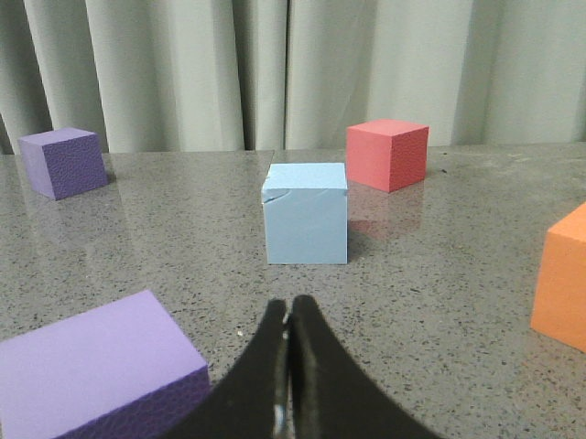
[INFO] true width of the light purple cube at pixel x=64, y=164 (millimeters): 78
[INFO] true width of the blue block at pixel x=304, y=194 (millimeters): 59
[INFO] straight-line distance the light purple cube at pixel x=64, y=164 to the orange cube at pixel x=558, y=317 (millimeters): 458
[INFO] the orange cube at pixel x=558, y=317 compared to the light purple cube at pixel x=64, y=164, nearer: orange cube
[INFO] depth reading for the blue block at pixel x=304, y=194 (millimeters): 317
